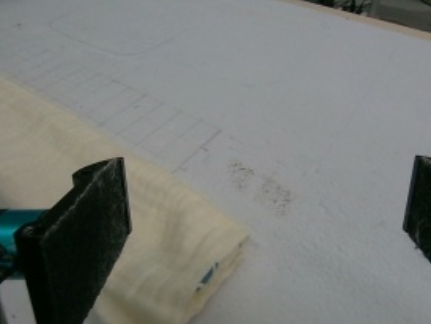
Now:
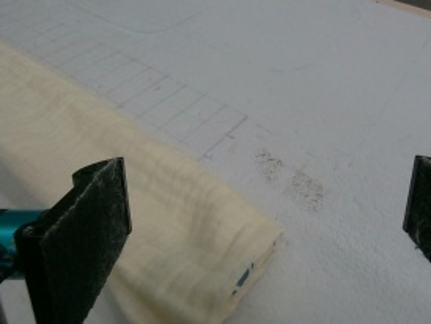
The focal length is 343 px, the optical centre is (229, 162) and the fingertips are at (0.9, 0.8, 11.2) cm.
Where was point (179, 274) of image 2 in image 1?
[149, 276]
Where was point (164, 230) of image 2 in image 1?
[138, 238]
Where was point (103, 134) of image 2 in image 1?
[82, 151]
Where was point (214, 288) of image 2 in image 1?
[179, 286]
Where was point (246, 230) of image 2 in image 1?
[213, 233]
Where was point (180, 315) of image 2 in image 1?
[147, 312]
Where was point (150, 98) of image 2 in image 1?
[129, 116]
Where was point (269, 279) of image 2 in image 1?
[237, 279]
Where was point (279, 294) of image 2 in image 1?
[247, 293]
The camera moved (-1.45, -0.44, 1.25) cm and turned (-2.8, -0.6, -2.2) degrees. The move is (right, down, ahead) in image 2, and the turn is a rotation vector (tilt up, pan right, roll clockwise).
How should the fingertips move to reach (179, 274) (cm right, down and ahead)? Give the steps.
Match in image 1: (149, 276)
Lens distortion: small
Without the rotation = (149, 276) rotated by (2.8, 0.6, 2.2) degrees = (150, 254)
Disparity in x = 150 − 179 = -29 px
Pixels from centre = 150 − 229 = -79 px
Depth = (focal length × move right − pixels from centre × move ahead) ÷ disparity = (343 × (-1.45) − (-79) × 1.25) ÷ (-29) = (-497.35 − (-98.75)) ÷ (-29) = -398.6 ÷ (-29) = 13.7 cm
Right of the camera = (x − centre x) × depth ÷ focal length = (179 − 229) × 13.7 ÷ 343 = -2.0 cm
Down from the camera = (y − centre y) × depth ÷ focal length = (274 − 162) × 13.7 ÷ 343 = 4.5 cm
From the fingertips = (right, down, depth) − fingertips = (-2.0, 4.5, 13.7) − (0.9, 0.8, 11.2) = (-2.9, 3.7, 2.5) cm
Would the fingertips close on that exact spot? no
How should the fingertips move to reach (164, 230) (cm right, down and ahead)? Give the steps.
Match in image 1: (138, 238)
Lens distortion: small
Without the rotation = (138, 238) rotated by (2.8, 0.6, 2.2) degrees = (140, 217)
Disparity in x = 140 − 164 = -24 px
Pixels from centre = 140 − 229 = -89 px
Depth = (focal length × move right − pixels from centre × move ahead) ÷ disparity = (343 × (-1.45) − (-89) × 1.25) ÷ (-24) = (-497.35 − (-111.25)) ÷ (-24) = -386.1 ÷ (-24) = 16.1 cm
Right of the camera = (x − centre x) × depth ÷ focal length = (164 − 229) × 16.1 ÷ 343 = -3.1 cm
Down from the camera = (y − centre y) × depth ÷ focal length = (230 − 162) × 16.1 ÷ 343 = 3.2 cm
From the fingertips = (right, down, depth) − fingertips = (-3.1, 3.2, 16.1) − (0.9, 0.8, 11.2) = (-4.0, 2.4, 4.9) cm
Would the fingertips close on that exact spot? no
